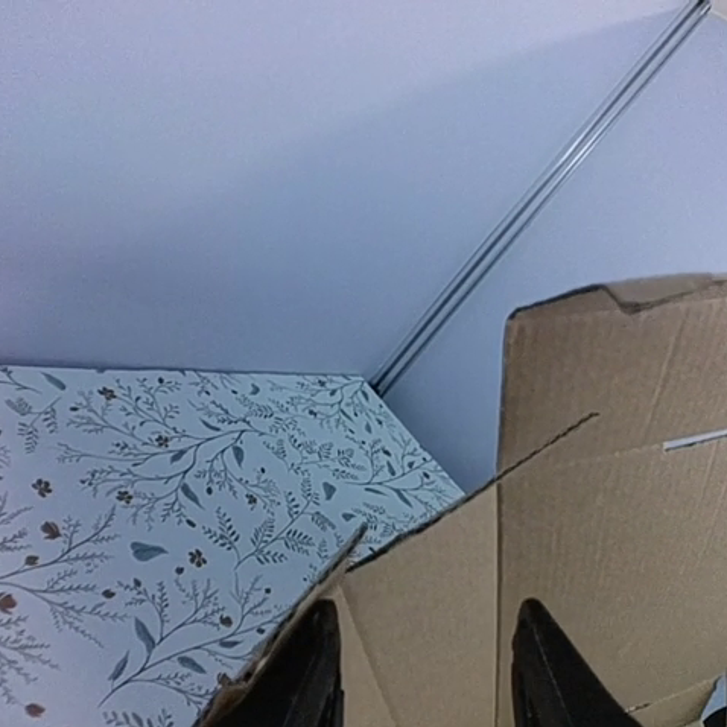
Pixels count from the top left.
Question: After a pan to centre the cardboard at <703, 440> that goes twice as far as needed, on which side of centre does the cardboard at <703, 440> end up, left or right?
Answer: left

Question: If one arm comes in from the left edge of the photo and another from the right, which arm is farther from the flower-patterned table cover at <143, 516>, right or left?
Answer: right

